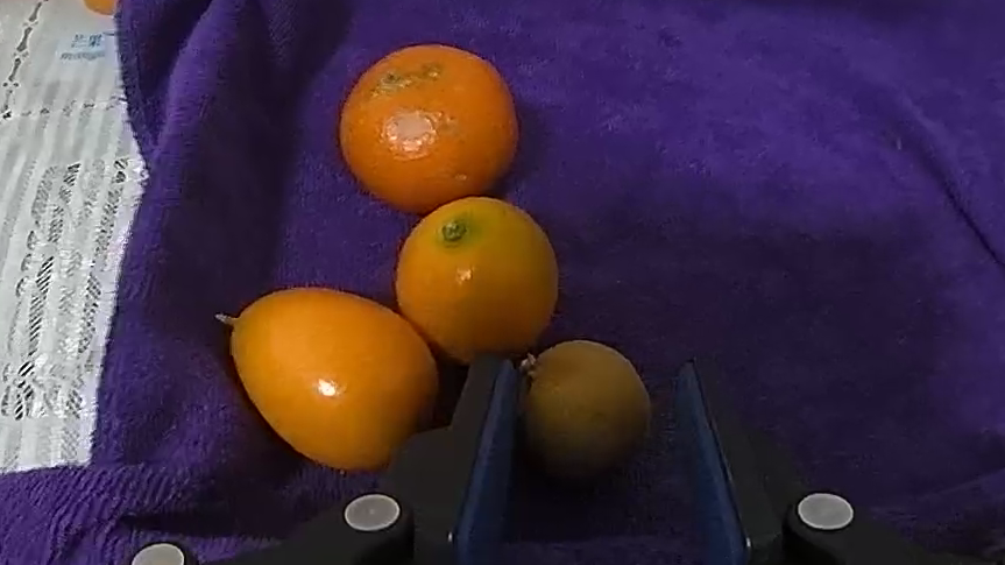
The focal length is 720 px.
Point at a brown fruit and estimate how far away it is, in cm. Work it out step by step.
Position in the image: (582, 409)
Edges: (558, 345), (609, 467)
Span in the image = sqrt((609 - 558)**2 + (467 - 345)**2) = 132 px
Real span ~ 2.5 cm
Depth = focal length * real span / span in the image = 720 * 2.5 / 132 = 13.6 cm
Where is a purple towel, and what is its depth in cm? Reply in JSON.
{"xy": [724, 110], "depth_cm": 22.2}
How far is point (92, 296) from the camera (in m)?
0.14
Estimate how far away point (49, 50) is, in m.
0.18
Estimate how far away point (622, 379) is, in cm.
13.0
